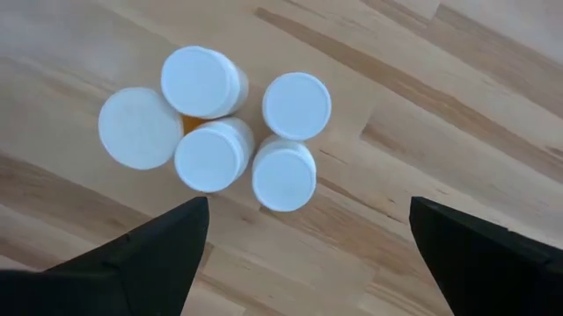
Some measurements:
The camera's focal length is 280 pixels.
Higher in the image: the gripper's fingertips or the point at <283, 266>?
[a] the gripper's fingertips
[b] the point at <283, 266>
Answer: a
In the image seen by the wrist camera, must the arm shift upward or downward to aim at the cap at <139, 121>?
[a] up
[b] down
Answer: a
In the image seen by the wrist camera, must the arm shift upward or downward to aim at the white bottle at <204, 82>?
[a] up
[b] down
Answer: a
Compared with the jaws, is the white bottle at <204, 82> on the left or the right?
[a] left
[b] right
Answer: a
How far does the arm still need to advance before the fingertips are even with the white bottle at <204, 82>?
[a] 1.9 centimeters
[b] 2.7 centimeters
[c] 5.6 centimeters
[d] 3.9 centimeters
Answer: c
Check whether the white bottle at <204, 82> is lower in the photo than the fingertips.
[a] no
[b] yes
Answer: a
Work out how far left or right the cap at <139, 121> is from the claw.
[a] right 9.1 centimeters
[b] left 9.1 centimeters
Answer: b
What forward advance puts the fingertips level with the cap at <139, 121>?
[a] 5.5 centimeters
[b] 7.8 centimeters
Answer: a
